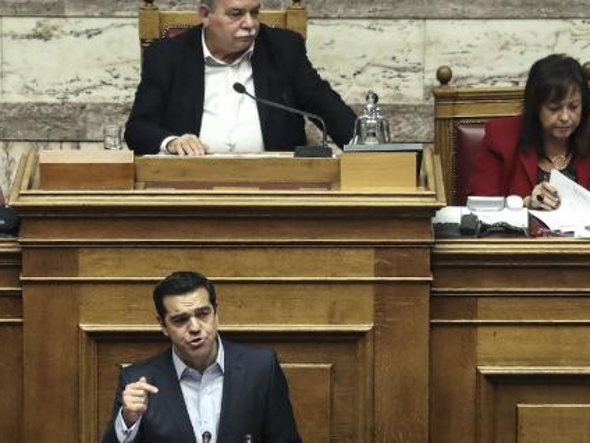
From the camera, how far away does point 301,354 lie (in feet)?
32.1

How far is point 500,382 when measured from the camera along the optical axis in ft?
32.5

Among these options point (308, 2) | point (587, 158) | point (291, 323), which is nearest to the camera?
point (291, 323)

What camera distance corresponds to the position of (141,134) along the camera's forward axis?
1192 cm

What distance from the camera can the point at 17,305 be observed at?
990 centimetres

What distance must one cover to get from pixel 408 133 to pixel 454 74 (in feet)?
1.00

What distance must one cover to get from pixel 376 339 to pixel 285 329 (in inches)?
8.8

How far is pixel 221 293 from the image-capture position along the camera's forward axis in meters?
9.71

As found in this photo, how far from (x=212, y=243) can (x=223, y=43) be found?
2.45 metres

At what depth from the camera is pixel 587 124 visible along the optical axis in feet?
38.0

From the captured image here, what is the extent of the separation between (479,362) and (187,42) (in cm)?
271

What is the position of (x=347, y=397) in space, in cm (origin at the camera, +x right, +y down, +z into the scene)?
(13, 43, 979)

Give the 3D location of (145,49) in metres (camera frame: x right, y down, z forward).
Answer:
(-0.47, -0.55, 12.73)

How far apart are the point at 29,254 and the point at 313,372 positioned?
75 centimetres

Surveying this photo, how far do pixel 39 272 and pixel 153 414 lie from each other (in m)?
0.81

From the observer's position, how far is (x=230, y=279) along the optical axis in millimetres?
9717

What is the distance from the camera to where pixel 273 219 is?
9.68 meters

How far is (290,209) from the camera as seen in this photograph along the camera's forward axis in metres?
9.64

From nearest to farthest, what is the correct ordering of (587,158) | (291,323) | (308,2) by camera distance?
1. (291,323)
2. (587,158)
3. (308,2)

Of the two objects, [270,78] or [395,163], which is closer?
[395,163]

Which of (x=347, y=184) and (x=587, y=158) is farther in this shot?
(x=587, y=158)

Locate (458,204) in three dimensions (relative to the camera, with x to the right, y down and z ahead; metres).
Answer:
(0.50, -0.05, 12.15)

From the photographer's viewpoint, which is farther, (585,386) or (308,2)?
(308,2)
